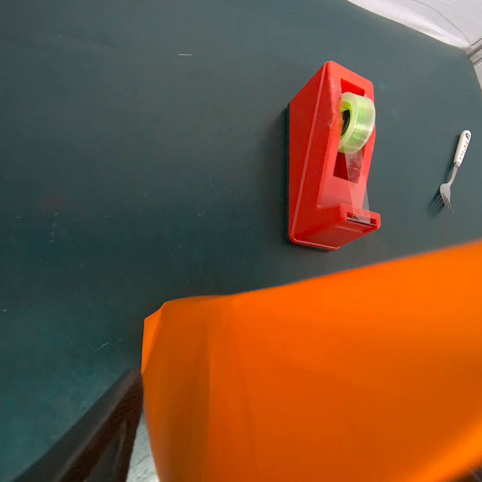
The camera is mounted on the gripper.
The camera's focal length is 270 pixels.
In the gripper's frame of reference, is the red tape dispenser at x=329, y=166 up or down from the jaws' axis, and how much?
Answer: Up: 3.2 centimeters
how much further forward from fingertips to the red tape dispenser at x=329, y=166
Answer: 17.1 centimeters
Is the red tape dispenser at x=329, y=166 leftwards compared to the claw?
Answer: No
